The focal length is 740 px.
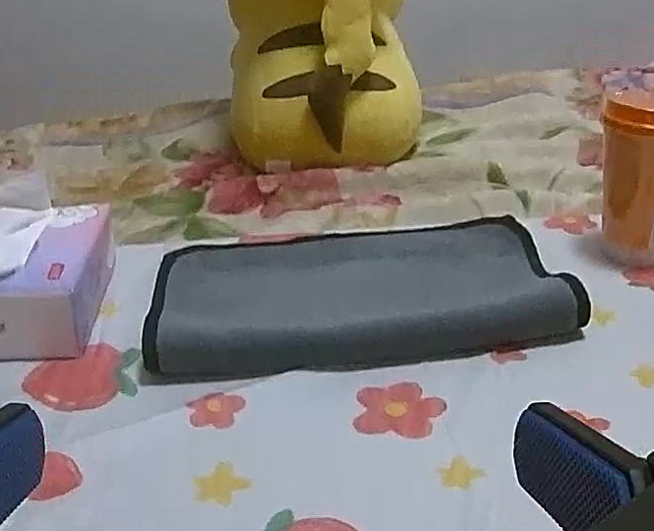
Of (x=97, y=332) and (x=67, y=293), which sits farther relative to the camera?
(x=97, y=332)

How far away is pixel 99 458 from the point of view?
1.251 feet

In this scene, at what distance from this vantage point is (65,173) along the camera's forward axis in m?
0.899

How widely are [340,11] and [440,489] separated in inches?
22.12

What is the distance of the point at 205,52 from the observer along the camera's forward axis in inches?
69.45

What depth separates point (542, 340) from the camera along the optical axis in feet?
1.580

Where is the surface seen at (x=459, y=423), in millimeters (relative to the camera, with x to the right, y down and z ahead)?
(76, 90, 408)

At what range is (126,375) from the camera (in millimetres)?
460

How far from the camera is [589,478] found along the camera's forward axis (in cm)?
11.0

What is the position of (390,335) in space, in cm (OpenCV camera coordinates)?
(4.1, 4.5, 46.5)

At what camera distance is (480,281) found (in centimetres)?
53.1

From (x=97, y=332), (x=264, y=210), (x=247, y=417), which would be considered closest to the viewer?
(x=247, y=417)

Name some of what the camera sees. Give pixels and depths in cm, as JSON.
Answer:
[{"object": "yellow plush toy", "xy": [323, 8], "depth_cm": 78.7}, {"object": "tissue box", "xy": [35, 292], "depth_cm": 45.5}, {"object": "pale flower-and-strawberry cloth", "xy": [278, 474], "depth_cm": 37.3}, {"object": "orange lidded cup", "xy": [644, 181], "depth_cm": 54.2}, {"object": "grey towel", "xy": [360, 304], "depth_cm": 50.2}]

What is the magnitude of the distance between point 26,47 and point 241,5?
109.7 cm

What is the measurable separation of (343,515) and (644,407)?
0.197 m

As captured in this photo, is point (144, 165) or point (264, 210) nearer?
point (264, 210)

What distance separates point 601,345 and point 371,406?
6.70 inches

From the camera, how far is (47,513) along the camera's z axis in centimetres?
34.0
